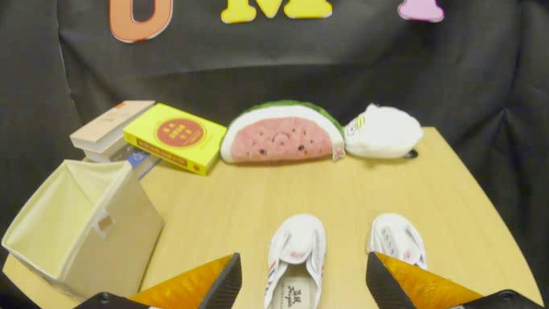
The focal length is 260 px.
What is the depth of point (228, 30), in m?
0.713
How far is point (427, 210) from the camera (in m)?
0.459
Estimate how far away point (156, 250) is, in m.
0.380
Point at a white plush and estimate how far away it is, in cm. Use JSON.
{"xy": [383, 131], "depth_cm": 58.9}
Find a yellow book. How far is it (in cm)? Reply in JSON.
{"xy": [176, 137], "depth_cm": 60.7}
